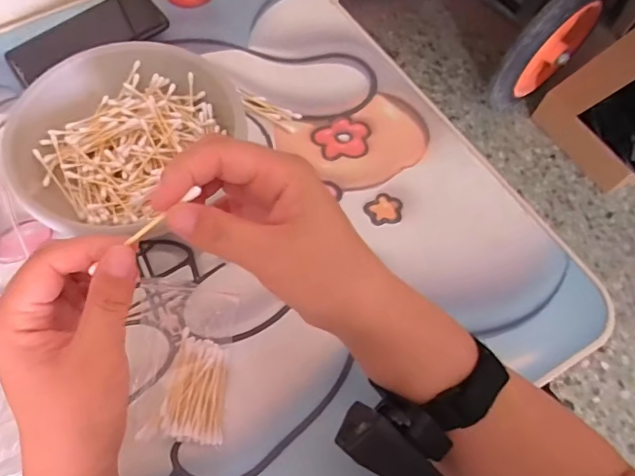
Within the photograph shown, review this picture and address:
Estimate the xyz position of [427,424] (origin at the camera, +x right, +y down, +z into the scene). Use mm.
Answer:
(61, 106, 258)

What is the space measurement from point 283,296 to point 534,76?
1032mm

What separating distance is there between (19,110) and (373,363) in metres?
0.35

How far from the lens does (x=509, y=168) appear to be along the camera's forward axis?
108.4cm

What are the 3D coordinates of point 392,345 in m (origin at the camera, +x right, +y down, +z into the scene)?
(0.040, 0.060, 0.254)

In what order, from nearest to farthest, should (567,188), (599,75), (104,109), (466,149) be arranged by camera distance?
(104,109) < (466,149) < (599,75) < (567,188)

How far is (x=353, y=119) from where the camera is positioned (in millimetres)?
477

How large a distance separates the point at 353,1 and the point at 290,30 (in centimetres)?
81.7

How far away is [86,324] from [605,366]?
0.94 metres

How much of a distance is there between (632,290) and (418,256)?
72.9 centimetres

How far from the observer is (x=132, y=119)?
0.41 meters

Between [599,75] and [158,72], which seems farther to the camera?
[599,75]

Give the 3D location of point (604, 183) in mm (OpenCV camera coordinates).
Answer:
(576, -104, 1013)

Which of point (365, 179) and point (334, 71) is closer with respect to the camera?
point (365, 179)

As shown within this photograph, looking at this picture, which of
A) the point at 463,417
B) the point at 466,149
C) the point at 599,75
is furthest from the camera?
the point at 599,75

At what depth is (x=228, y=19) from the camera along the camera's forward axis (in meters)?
0.56

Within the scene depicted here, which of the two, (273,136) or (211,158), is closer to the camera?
(211,158)

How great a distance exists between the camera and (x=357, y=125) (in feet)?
1.56

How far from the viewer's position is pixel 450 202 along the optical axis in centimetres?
44.0

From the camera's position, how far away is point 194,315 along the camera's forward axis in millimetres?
361

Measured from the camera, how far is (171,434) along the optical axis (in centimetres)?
30.6

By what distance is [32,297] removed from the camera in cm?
20.6

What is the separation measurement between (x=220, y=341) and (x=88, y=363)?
0.15m
